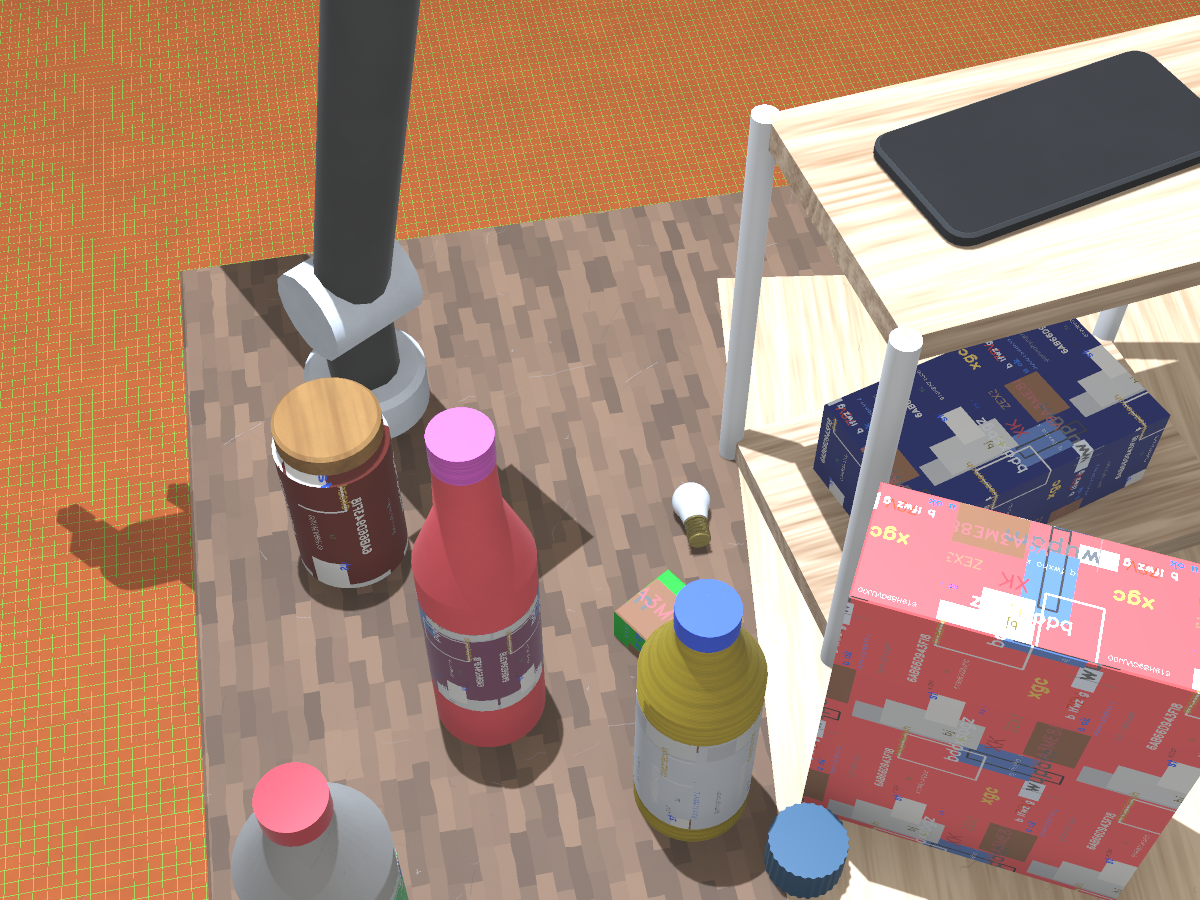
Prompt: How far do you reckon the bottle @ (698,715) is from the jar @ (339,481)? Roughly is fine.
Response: 0.24 metres

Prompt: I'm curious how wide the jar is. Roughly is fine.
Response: 0.06 metres

